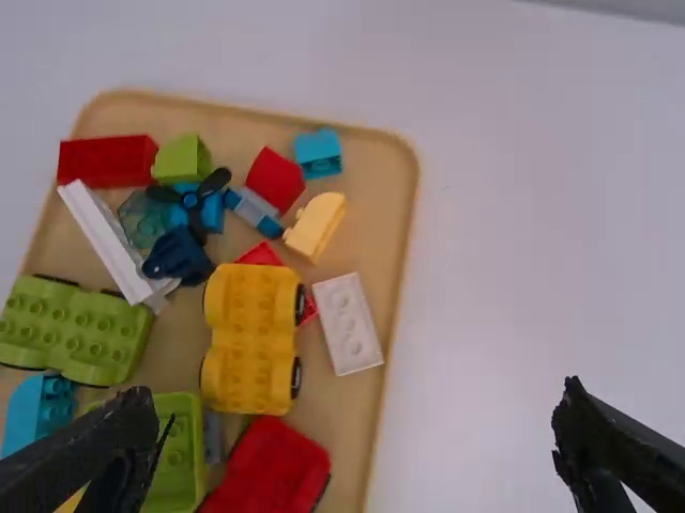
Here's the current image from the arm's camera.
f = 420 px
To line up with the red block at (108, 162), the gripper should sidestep left.
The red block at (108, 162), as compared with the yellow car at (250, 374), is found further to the left in the image.
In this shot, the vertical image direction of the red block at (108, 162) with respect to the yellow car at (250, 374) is up.
